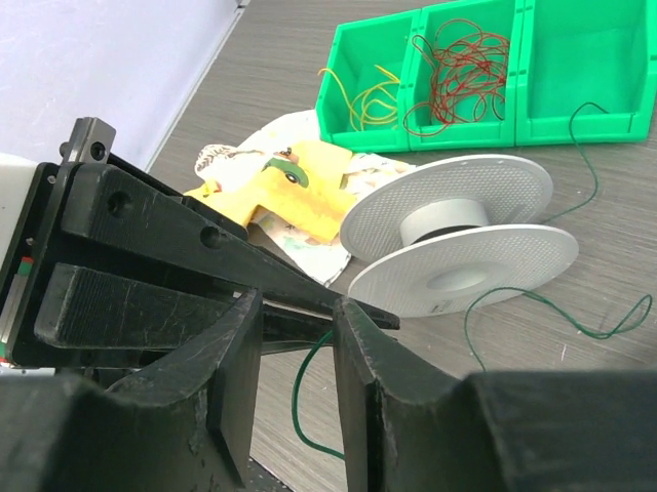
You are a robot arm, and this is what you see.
How far back from the lens is the surface at (121, 358)?
14.3cm
Say the depth of the surface at (640, 56).
47.0cm
For this image, determine the depth of the surface at (175, 365).
8.4cm
Range to the surface at (547, 216)?
49.8cm
Depth ordering question: the surface at (105, 191) in front of the surface at (374, 111) relative to the camera? Answer yes or no.
Yes
What's the distance to the surface at (406, 118) from the camera position?
54.0cm
